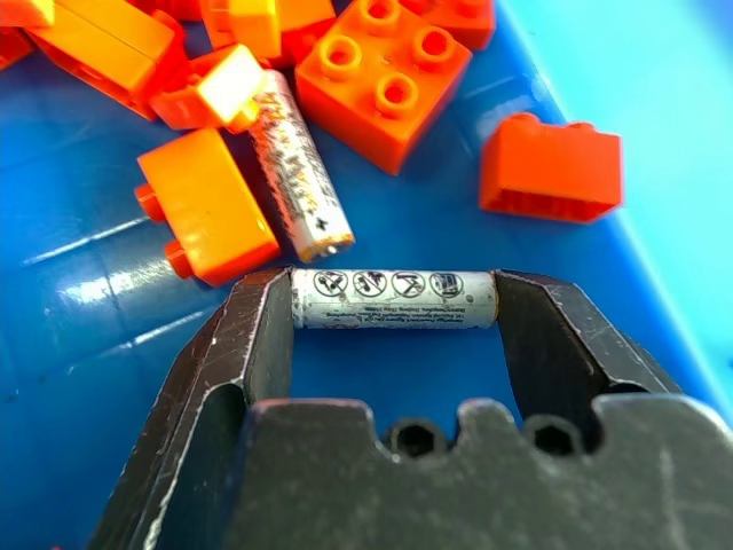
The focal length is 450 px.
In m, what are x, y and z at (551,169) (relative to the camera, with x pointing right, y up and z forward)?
(0.046, 0.025, 0.107)

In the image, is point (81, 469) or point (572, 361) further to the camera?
point (81, 469)

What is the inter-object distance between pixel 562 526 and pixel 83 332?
110mm

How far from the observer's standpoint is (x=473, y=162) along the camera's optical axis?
0.124 m

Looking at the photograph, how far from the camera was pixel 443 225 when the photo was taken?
0.119 m

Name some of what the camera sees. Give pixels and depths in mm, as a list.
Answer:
- silvery battery (393,298): 104 mm

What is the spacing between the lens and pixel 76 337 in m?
0.109

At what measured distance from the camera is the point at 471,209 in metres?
0.121

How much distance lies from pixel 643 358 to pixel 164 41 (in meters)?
0.123

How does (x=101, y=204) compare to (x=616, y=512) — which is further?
(x=101, y=204)

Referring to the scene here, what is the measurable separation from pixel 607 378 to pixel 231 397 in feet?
0.174

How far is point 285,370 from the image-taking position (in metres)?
0.094

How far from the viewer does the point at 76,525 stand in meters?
0.098

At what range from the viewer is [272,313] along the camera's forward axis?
0.284ft

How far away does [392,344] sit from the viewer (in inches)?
4.42

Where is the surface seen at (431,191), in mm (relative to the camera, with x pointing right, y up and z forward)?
(19, 22, 121)

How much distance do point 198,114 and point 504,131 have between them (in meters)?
0.072
